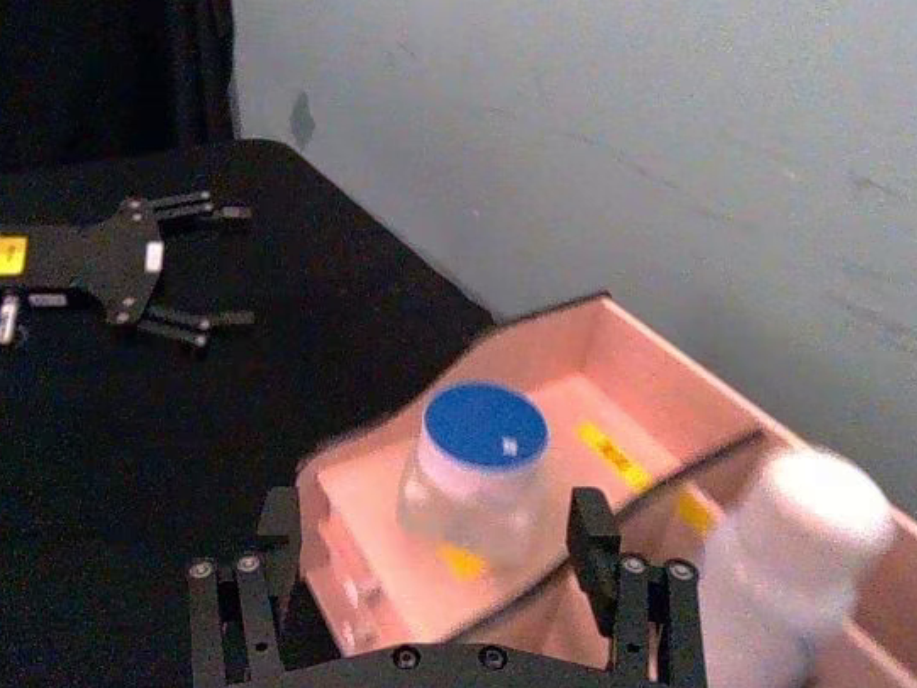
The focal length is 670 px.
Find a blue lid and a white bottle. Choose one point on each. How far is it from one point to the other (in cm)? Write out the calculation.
Blue lid: pixel (482, 456), depth ≈ 25.0 cm
White bottle: pixel (789, 551), depth ≈ 19.4 cm
Offset across the image ≈ 8.5 cm
Depth offset = 25.0 - 19.4 = 5.6 cm
Straight-line distance = sqrt(offset across the image^2 + depth offset^2) = sqrt(8.5^2 + 5.6^2) = 10.2 cm
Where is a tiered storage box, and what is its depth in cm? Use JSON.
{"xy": [377, 485], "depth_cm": 31.9}
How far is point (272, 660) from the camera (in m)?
0.115
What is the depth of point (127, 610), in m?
0.345
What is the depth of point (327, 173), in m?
0.806
